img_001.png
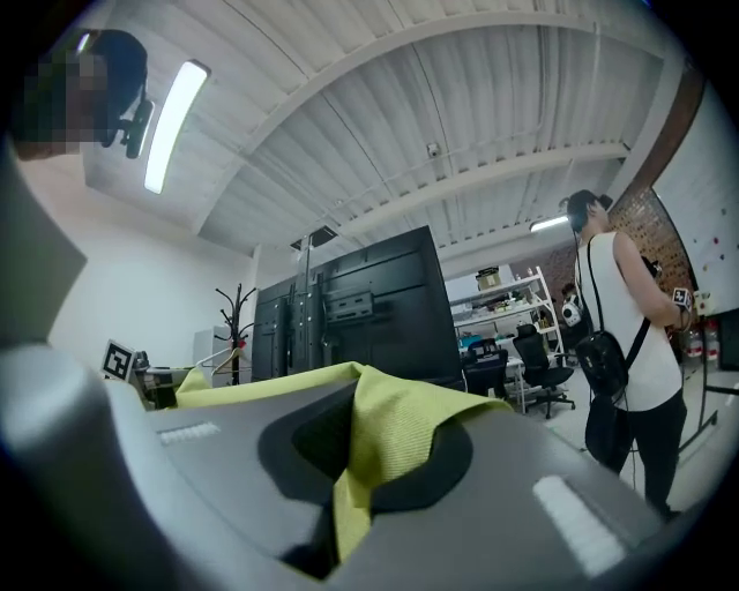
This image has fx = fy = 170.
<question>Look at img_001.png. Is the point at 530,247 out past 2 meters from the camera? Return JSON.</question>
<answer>{"answer": true}</answer>
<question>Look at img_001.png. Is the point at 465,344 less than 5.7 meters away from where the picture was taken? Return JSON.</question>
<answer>{"answer": true}</answer>
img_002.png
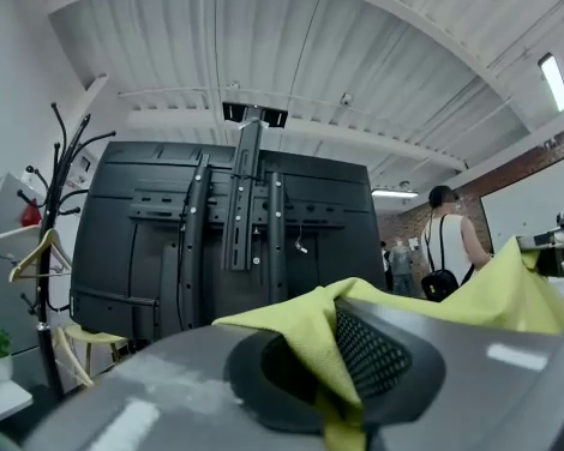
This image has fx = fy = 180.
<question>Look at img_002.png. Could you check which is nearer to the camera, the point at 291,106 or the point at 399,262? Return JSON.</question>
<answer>{"answer": "point at 291,106"}</answer>
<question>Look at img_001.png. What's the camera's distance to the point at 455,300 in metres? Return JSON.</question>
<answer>{"answer_m": 2.75}</answer>
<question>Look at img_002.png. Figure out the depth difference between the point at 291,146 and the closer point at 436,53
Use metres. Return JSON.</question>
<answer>{"answer_m": 1.67}</answer>
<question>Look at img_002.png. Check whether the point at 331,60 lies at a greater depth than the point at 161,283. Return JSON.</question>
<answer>{"answer": true}</answer>
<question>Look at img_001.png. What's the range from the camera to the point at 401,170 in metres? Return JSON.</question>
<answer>{"answer_m": 1.56}</answer>
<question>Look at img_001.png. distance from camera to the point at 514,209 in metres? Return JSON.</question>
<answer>{"answer_m": 2.06}</answer>
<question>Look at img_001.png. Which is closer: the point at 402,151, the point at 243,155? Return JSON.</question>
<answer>{"answer": "point at 243,155"}</answer>
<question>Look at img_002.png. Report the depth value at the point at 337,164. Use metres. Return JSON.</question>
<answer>{"answer_m": 0.74}</answer>
